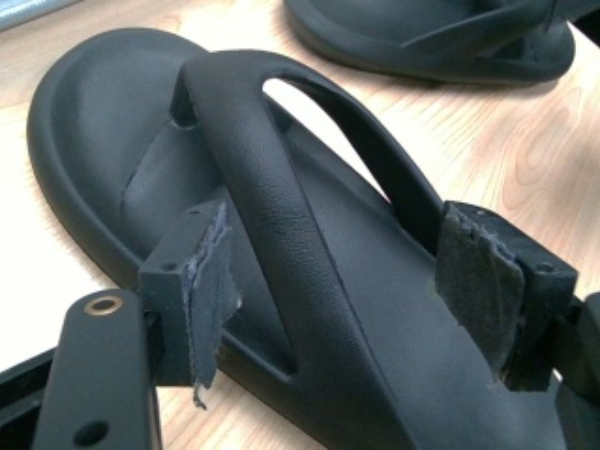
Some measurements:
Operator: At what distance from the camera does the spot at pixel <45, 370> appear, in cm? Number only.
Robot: 6.6
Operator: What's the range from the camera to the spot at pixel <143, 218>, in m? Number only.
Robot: 0.155
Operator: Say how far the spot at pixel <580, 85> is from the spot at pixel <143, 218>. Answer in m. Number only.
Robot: 0.415
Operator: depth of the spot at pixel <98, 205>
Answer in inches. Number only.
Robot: 5.9
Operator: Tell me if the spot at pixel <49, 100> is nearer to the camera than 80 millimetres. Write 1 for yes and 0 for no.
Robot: 0
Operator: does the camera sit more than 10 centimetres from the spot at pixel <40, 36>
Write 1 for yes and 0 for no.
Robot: 1
